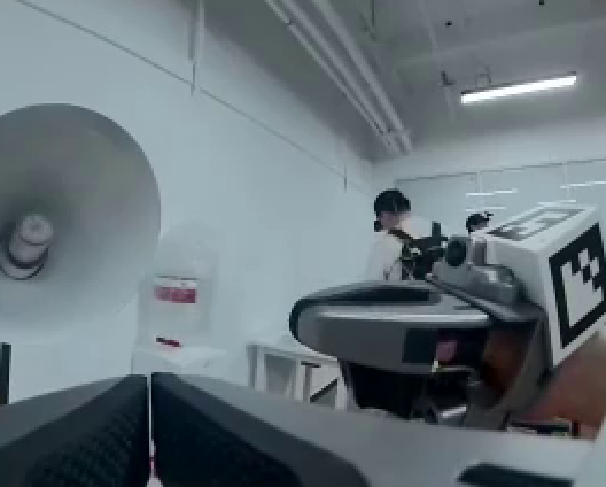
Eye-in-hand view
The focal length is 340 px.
1. How far back from the spot at pixel [210, 265] is the spot at pixel [409, 116] along the optical axis in m?
3.85
2. Of the spot at pixel [230, 129] and the spot at pixel [350, 419], which one is farther from the camera?
spot at pixel [230, 129]
3. distance camera the spot at pixel [393, 366]
Give it in m.
0.20
4. How far from the spot at pixel [350, 419] is the spot at pixel [42, 90] in m?
1.30
5. Tell which is farther away: the spot at pixel [42, 90] or the spot at pixel [175, 12].
spot at pixel [175, 12]
